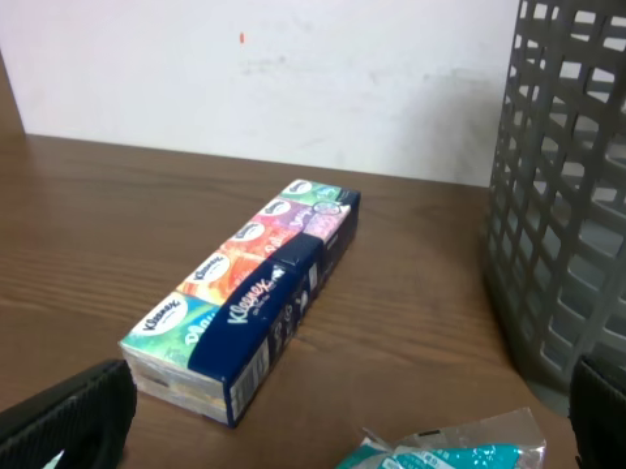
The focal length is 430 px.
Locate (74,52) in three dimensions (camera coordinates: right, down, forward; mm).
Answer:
(-332, -254, 604)

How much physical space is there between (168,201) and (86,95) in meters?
0.258

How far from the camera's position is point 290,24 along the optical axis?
53.9 cm

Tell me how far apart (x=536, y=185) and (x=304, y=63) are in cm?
37.2

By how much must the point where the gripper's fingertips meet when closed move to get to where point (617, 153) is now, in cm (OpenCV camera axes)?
(14.1, -7.3, 9.8)

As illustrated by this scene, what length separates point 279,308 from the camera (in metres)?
0.291

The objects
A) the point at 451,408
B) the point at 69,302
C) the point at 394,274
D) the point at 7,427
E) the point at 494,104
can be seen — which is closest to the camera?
the point at 7,427

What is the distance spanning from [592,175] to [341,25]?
1.363 ft

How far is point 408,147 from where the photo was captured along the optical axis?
590mm

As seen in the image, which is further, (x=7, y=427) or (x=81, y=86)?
(x=81, y=86)

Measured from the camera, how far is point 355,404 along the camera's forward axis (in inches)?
11.17

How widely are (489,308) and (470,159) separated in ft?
0.911

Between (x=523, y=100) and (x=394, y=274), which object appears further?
(x=394, y=274)

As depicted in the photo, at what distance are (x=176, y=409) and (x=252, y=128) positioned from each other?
17.02 inches

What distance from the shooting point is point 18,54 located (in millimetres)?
619

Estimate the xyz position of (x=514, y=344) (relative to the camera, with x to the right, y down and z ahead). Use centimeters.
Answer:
(15.5, 8.5, 31.7)

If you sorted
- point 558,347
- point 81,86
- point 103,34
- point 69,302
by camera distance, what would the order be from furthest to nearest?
point 81,86 > point 103,34 > point 69,302 > point 558,347

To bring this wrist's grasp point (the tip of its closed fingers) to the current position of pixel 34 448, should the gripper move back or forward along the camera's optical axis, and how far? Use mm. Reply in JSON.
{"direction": "back", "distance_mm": 31}

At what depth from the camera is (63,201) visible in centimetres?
50.1

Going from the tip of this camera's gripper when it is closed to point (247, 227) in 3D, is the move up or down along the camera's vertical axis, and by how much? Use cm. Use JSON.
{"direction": "up", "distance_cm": 4.0}

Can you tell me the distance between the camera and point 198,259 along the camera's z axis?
416mm

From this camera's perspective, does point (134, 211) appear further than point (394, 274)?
Yes

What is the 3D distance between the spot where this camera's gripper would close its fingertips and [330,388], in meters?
0.213

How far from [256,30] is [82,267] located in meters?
0.359

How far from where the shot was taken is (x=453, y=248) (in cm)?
45.7

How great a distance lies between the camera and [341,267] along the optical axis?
0.416 meters

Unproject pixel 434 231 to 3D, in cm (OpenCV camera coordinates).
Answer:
(14.2, -0.4, 48.5)
